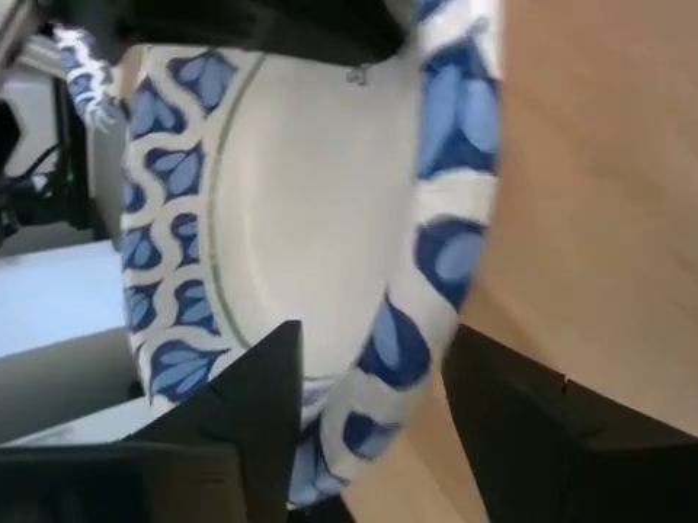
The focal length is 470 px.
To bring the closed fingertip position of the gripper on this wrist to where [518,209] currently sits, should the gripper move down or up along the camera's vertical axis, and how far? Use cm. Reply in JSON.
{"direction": "up", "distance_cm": 3.1}

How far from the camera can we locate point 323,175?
0.161m

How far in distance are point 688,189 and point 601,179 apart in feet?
0.050

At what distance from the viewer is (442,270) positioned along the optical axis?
7.4cm

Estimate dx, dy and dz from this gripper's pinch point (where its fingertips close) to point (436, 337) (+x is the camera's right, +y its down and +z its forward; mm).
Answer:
(6, -6, -33)

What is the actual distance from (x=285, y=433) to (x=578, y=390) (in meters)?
0.048

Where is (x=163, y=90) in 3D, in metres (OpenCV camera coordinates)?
(-0.072, -0.066, 0.181)

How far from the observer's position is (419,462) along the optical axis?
0.556 feet

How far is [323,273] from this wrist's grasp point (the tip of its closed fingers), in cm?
6.0

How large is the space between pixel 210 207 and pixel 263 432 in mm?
139

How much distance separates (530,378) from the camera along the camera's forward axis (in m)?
0.078

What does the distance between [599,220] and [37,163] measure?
0.633 metres

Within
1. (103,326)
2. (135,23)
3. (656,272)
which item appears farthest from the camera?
(103,326)

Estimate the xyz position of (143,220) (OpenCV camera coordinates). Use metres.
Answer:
(-0.082, -0.016, 0.186)

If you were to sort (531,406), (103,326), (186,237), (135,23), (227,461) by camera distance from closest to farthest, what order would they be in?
(227,461), (531,406), (135,23), (186,237), (103,326)

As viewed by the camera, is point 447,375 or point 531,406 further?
point 447,375

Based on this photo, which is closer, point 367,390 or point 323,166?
point 367,390

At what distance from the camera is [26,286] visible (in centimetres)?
315.3

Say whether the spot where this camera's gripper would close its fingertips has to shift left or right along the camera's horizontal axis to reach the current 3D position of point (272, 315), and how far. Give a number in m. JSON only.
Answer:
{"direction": "left", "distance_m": 0.036}

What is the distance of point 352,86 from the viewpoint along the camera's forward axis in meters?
0.148

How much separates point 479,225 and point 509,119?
0.170 ft

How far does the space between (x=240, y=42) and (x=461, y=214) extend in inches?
3.47

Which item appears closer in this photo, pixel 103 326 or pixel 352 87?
pixel 352 87

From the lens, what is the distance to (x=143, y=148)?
0.186 metres

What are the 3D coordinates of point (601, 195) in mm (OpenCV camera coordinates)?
(52, -14, 98)

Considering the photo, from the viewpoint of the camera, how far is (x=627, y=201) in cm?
9.4

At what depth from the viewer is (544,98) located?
106 mm
